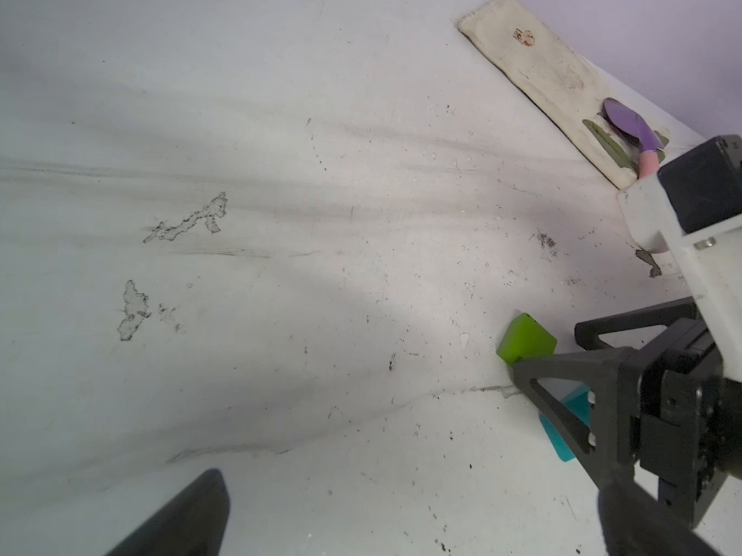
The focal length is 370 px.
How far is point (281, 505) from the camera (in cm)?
16.7
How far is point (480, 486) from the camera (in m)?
0.204
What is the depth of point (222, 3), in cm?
27.6
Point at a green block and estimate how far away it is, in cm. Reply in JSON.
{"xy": [527, 340], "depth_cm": 24.1}
